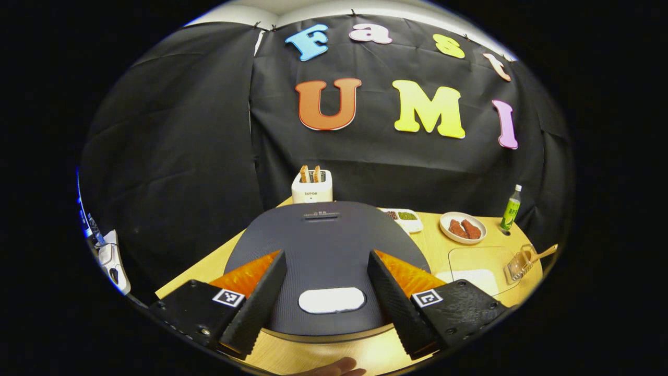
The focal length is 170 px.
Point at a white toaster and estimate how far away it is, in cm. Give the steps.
Location: (311, 189)
Endpoints: (292, 187), (332, 185)
Apparent size = sqrt((332 - 292)**2 + (187 - 185)**2) = 40 px
Actual size ~ 11.7 cm
Distance = focal length * actual size / apparent size = 170 * 11.7 / 40 = 49.7 cm
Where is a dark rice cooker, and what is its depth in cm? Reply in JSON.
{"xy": [323, 240], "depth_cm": 18.4}
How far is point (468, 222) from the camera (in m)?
0.450
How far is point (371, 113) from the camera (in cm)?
61.4
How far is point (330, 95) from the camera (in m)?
0.629
